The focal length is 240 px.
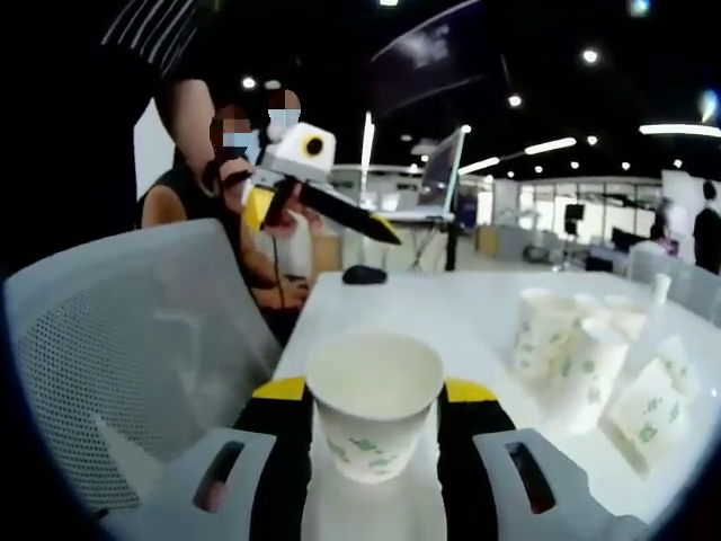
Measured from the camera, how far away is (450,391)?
90mm

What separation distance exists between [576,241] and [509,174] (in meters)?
2.218

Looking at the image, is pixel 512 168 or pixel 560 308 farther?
pixel 512 168

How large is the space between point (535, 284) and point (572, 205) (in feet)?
14.149

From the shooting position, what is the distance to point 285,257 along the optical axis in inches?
45.58

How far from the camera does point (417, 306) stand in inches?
15.59

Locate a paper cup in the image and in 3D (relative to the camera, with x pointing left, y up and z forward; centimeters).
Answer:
(375, 419), at (-0.1, -5.0, 7.2)

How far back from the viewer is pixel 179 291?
0.173 m

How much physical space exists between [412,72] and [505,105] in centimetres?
326.7

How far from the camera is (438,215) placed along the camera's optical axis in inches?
21.61

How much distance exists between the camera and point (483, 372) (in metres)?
0.214

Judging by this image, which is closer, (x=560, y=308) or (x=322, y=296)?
(x=560, y=308)

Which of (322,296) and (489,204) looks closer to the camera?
(322,296)

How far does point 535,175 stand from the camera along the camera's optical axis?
4264 mm

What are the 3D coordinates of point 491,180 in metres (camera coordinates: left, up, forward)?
(-2.729, 2.150, 4.699)

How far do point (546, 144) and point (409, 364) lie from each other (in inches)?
193.83

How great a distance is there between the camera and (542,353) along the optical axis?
0.179 m

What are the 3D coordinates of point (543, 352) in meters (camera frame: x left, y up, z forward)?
(-0.165, -0.075, 0.178)
